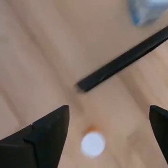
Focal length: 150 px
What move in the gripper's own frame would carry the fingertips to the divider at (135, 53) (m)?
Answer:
right by 0.036 / up by 0.026 / forward by 0.090
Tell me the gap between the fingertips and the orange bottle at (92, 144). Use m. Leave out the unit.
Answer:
0.201
